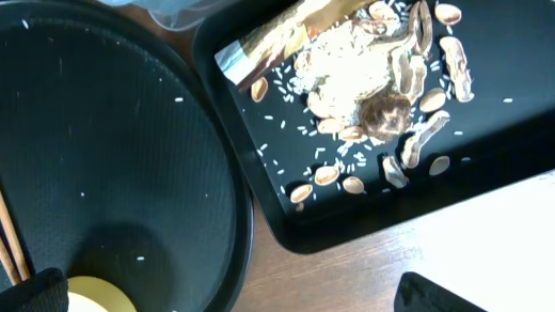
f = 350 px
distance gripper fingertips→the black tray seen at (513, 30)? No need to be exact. 11 in
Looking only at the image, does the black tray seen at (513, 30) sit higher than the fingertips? yes
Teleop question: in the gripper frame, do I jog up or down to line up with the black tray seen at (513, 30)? up
